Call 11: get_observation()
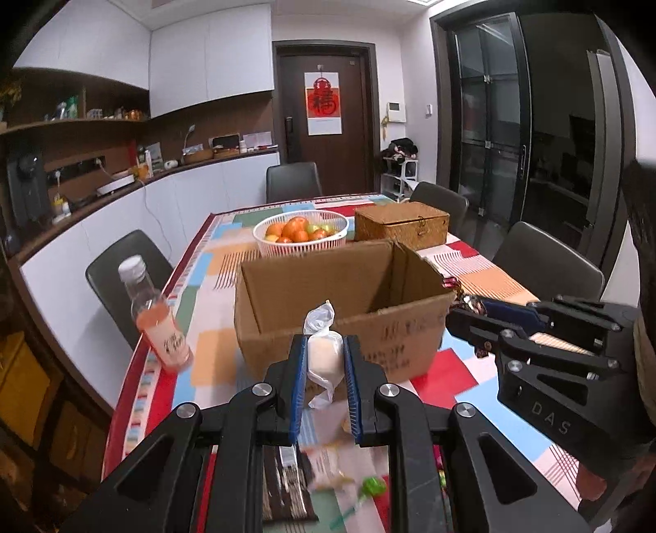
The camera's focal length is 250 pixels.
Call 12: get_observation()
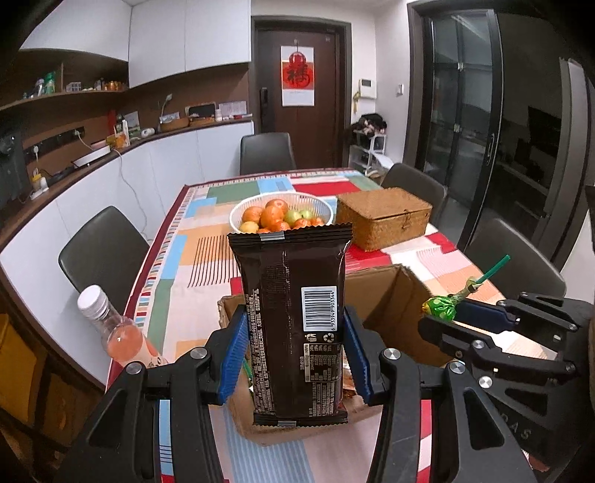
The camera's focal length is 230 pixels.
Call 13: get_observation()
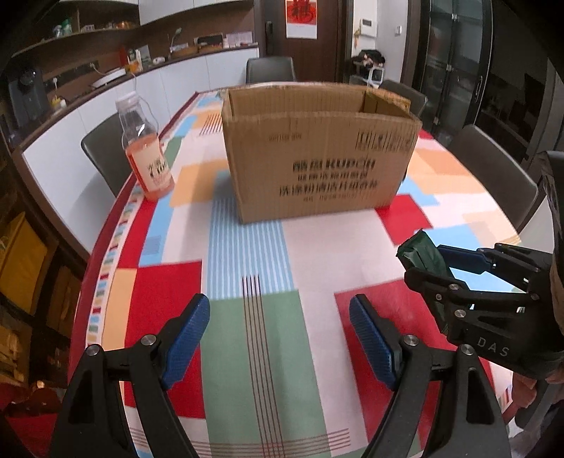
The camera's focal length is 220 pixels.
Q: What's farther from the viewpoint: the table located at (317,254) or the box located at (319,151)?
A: The table is further.
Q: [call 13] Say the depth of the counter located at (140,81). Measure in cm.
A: About 101 cm from the camera.
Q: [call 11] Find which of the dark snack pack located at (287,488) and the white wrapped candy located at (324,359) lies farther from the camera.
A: the dark snack pack
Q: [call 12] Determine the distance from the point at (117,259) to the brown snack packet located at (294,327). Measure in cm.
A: My estimate is 81 cm.
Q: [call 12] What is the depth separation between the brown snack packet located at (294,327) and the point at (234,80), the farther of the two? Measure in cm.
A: 145 cm.
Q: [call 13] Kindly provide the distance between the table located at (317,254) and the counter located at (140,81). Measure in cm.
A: Roughly 174 cm in a straight line.
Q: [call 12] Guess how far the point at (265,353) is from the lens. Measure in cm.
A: It's roughly 10 cm from the lens.
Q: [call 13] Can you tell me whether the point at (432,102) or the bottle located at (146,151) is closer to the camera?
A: The bottle located at (146,151) is nearer the lens.
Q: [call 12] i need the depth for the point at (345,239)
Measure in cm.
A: Looks like 11 cm.
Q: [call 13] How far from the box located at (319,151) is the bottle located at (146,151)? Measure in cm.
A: Close to 26 cm.
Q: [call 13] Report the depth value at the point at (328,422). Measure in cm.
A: It's 14 cm away.
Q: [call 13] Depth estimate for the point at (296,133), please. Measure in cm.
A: Approximately 20 cm.
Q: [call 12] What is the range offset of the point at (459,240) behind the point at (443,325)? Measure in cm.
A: The point at (459,240) is 129 cm farther back.
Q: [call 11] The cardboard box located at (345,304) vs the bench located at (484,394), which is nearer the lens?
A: That's the bench.
